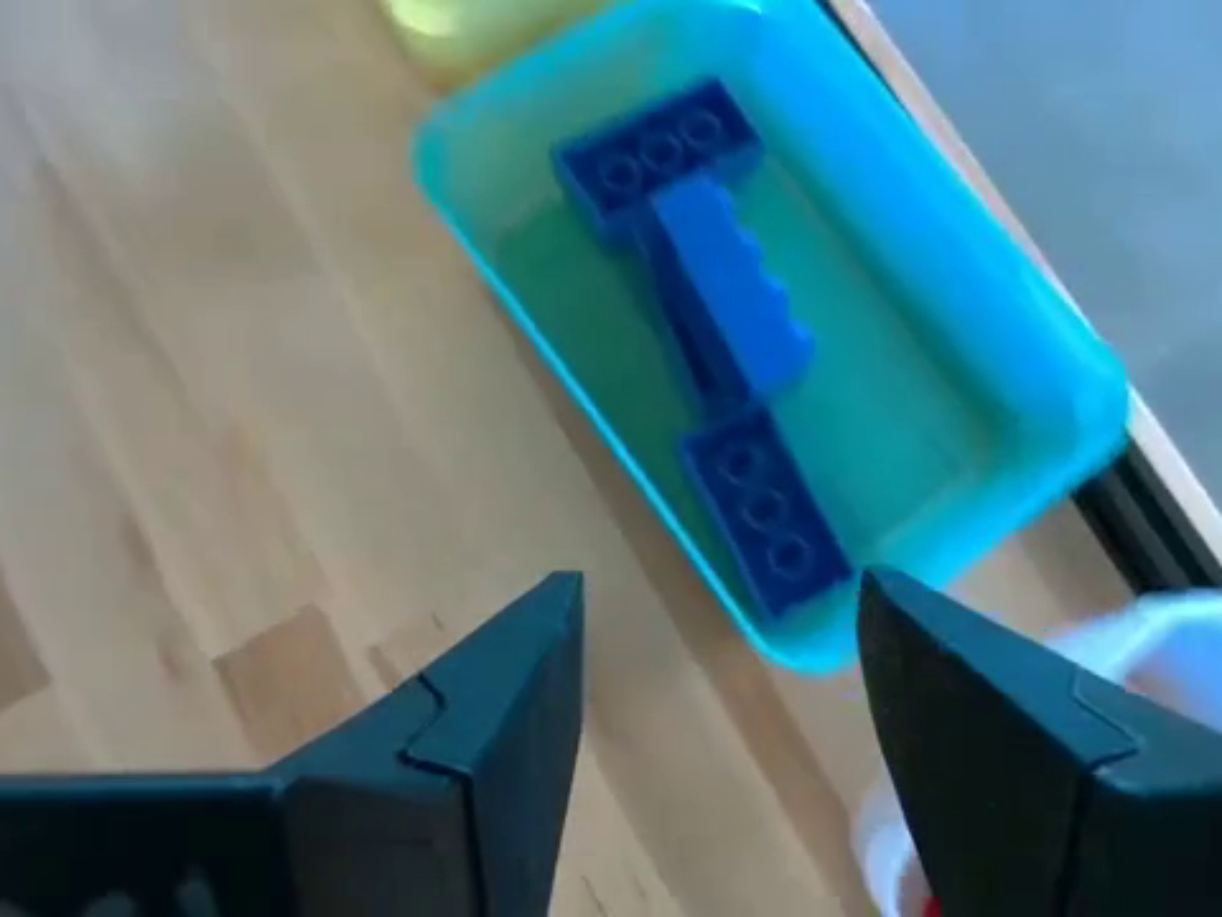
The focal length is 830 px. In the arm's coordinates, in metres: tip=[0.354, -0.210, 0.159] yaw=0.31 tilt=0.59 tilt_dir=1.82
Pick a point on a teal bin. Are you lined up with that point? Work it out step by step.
Teal bin: at (981, 383)
Going straight down, the gripper lands at: (665, 631)
Offset right in the picture ≈ 0.107 m
Offset up in the picture ≈ 0.083 m
Picture right, in the arm's axes = (cos(yaw), sin(yaw)) = (cos(0.31), sin(0.31)) = (0.952, 0.305)
Picture up, in the arm's axes = (-sin(yaw), cos(yaw)) = (-0.305, 0.952)
Move = offset right × picture right + offset up × picture up = 0.107 × (0.952, 0.305) + 0.083 × (-0.305, 0.952) = (0.077, 0.112) m
New position = tip + move = (0.354, -0.210) + (0.077, 0.112) = (0.431, -0.098) m
Distance to move = √(0.077² + 0.112²) = 0.136 m
Lined up (within 0.02 m)? 0.136 ≥ 0.02, so no
